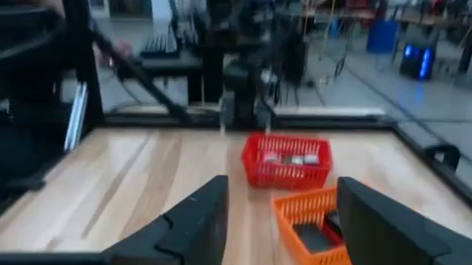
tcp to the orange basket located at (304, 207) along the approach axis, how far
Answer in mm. Estimated 295 millimetres.
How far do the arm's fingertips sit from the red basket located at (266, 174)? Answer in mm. approx 439 millimetres
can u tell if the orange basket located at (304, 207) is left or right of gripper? The answer is right.
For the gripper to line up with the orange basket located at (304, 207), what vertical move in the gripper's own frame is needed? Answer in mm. Jog 201 millimetres down.
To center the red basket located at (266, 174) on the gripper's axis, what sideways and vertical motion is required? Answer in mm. Move the gripper 11 millimetres right and 198 millimetres down.
